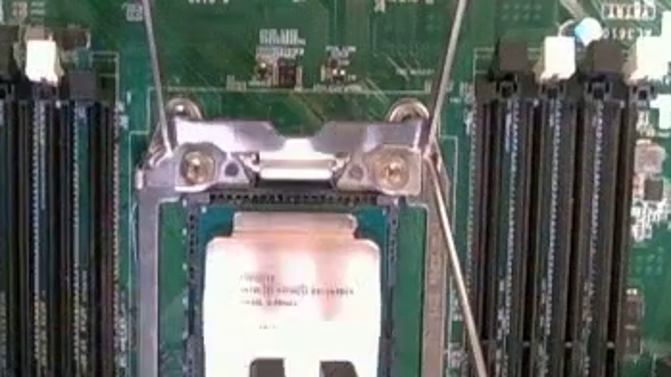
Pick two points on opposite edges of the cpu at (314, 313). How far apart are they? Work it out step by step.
Real size ≈ 4.4 cm
Opposite edges: (200, 313), (381, 313)
Apparent size = 381 − 200 = 181 px
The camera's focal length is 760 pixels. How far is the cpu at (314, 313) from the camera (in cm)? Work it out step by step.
Distance from the camera = focal length × real size ÷ apparent size = 760 × 4.4 ÷ 181 = 18.5 cm
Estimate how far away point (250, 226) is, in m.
0.184
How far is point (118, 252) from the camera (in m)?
0.192
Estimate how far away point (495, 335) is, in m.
0.188
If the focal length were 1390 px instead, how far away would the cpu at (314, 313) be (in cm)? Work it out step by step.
Distance from the camera = focal length × real size ÷ apparent size = 1390 × 4.4 ÷ 181 = 33.8 cm
